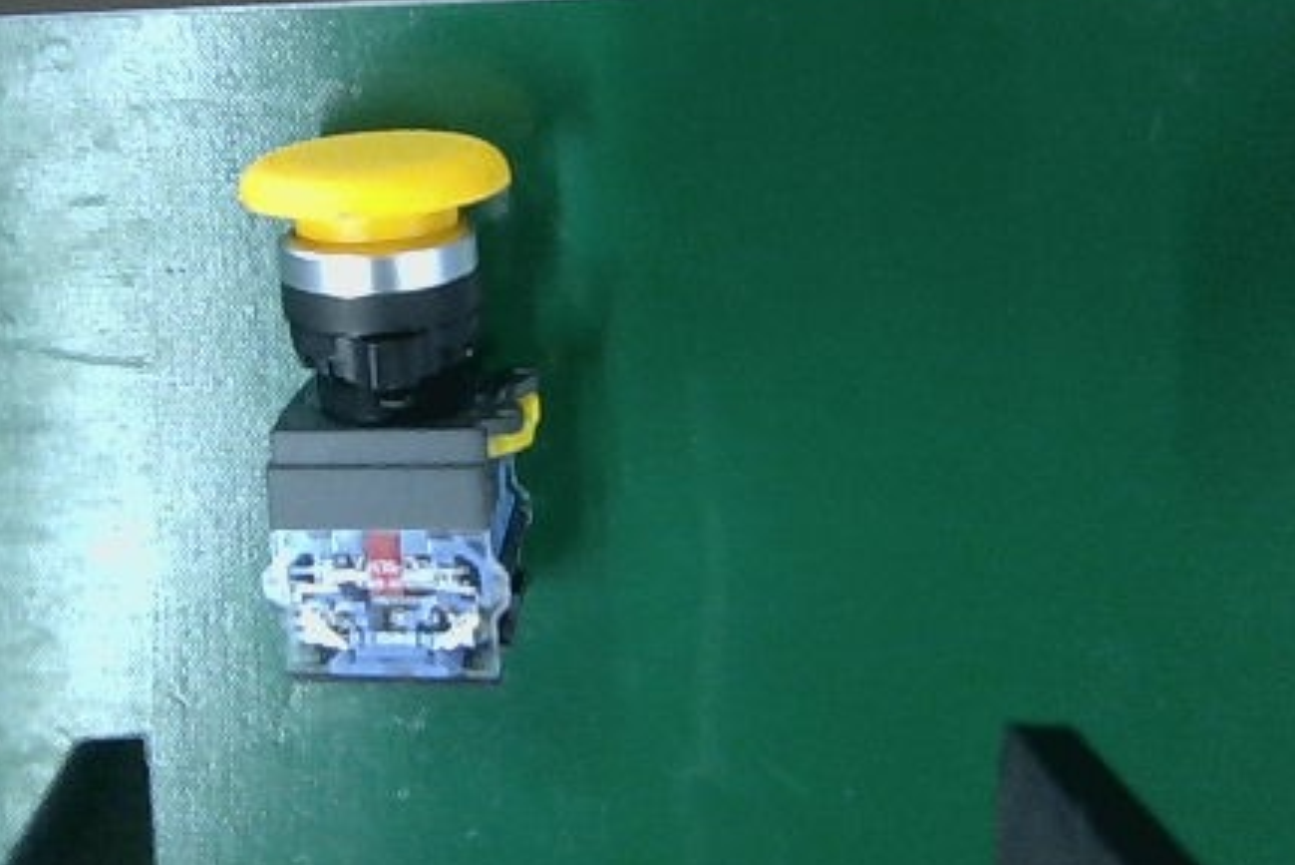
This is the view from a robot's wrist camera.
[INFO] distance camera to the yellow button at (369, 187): 19.2 centimeters
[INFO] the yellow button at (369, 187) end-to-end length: 3.9 centimeters
